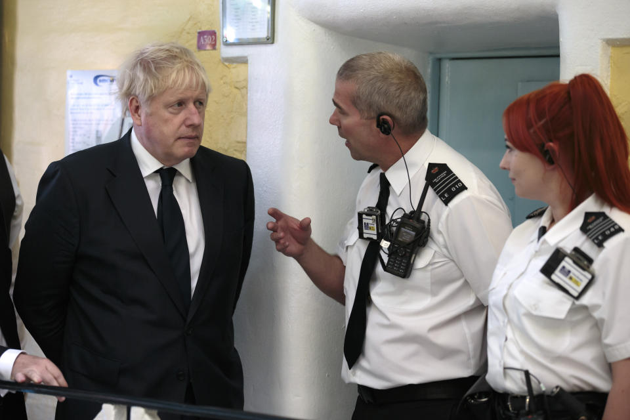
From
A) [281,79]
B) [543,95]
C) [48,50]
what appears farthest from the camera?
[48,50]

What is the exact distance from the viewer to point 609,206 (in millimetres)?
1832

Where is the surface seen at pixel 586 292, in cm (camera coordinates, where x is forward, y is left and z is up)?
(179, -66, -20)

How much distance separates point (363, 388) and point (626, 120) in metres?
1.30

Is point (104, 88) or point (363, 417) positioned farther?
point (104, 88)

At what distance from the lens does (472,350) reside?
7.86 ft

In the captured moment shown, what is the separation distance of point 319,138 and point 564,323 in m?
1.53

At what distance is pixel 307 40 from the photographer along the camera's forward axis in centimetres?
305

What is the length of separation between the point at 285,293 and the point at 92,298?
93 centimetres

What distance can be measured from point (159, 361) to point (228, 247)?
0.47 meters

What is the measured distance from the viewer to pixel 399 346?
2418 mm

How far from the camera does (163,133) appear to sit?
2480mm

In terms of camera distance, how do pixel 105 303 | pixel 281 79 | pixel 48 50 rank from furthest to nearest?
pixel 48 50
pixel 281 79
pixel 105 303

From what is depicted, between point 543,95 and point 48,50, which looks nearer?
point 543,95

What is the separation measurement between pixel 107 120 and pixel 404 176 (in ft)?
5.70

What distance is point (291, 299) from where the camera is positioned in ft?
10.3

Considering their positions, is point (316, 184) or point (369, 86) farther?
point (316, 184)

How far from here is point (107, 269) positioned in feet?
7.93

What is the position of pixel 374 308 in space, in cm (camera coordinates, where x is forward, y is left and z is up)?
(252, -20, -34)

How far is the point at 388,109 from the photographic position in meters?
2.48

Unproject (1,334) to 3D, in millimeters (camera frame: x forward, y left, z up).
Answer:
(2418, 1034, -410)

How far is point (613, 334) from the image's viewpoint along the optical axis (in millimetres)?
1753

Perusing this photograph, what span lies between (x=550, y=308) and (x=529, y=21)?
133 centimetres
